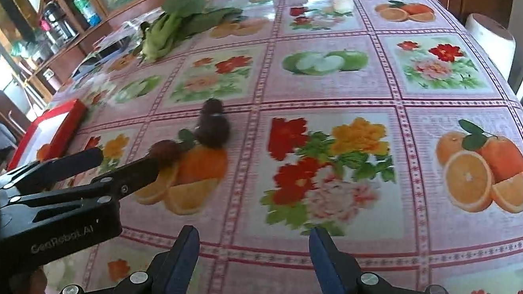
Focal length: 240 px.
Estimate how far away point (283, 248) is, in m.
0.138
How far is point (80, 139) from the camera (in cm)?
28.2
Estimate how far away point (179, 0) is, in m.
0.349
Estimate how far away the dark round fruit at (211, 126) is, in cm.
19.1
